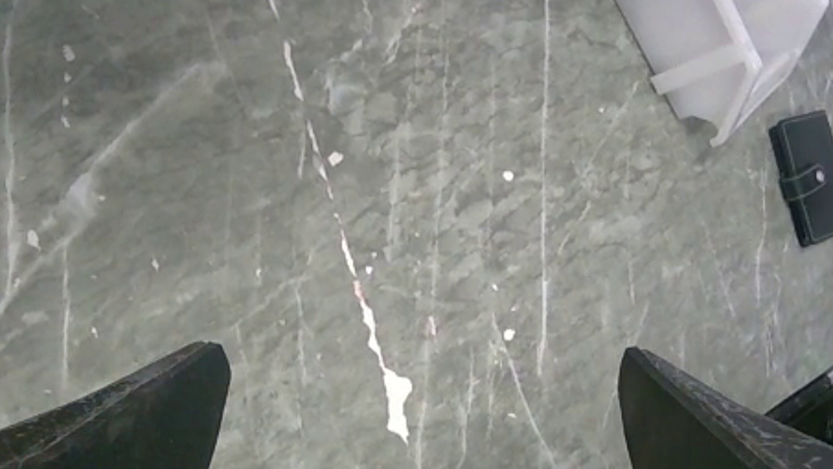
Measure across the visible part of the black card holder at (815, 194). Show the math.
Real size ≈ 10.2 cm
Opposite edges: (794, 118), (828, 237)
Apparent size = √((828 - 794)² + (237 - 118)²) = 124 px
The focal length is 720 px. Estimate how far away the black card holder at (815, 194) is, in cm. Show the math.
Distance from the camera = focal length · real size / apparent size = 720 · 10.2 / 124 = 59.2 cm
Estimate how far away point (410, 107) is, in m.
0.40
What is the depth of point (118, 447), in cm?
10.9
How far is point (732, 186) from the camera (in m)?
0.55
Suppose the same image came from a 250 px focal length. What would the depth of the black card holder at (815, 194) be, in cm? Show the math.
Distance from the camera = focal length · real size / apparent size = 250 · 10.2 / 124 = 20.6 cm
